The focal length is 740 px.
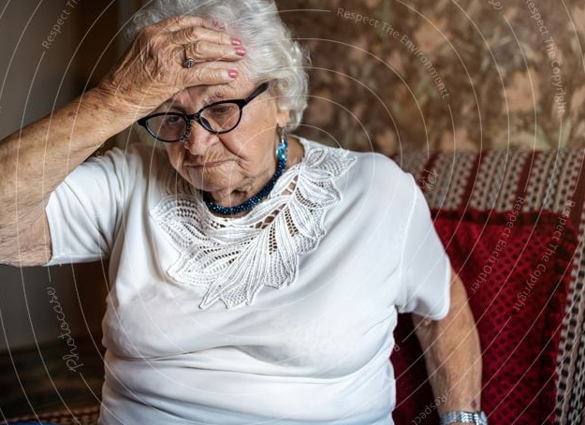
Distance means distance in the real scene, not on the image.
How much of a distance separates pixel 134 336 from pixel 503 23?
794 mm

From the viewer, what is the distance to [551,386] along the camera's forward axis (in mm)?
1040

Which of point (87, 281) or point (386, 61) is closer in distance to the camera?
point (87, 281)

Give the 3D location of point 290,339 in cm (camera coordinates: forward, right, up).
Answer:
(94, 0, -16)

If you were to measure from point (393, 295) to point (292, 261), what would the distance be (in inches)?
6.4

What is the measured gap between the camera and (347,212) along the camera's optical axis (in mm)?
1019

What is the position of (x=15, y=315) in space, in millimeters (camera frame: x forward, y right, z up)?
(1302, -490, -181)

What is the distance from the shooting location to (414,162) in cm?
132

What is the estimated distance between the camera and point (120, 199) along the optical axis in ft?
3.31

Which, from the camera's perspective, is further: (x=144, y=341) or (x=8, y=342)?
(x=8, y=342)

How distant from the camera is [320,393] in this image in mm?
962

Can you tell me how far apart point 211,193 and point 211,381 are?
0.82 feet

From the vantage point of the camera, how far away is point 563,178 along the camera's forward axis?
1.13m

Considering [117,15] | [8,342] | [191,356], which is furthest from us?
[8,342]

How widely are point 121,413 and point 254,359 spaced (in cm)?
19

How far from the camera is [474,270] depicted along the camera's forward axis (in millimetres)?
1126

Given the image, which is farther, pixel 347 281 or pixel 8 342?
pixel 8 342

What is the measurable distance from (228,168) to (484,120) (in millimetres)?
593

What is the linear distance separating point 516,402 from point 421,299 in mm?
200

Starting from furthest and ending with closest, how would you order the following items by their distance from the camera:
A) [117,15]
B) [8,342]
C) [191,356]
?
[8,342] → [117,15] → [191,356]

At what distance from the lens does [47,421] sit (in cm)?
110

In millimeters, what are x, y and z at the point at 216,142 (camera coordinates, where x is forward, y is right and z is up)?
(923, -95, 87)

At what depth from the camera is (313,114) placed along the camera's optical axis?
150 cm
